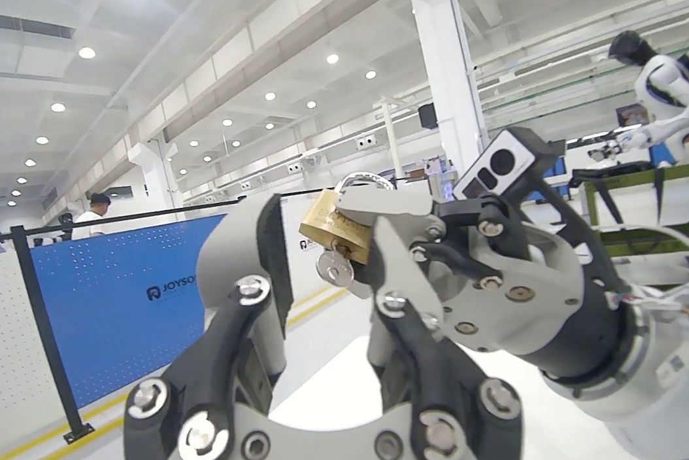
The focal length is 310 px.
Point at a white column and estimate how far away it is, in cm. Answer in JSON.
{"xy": [440, 41], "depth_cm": 596.1}
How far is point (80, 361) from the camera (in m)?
1.645
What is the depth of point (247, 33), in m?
7.553
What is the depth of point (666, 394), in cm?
13.9
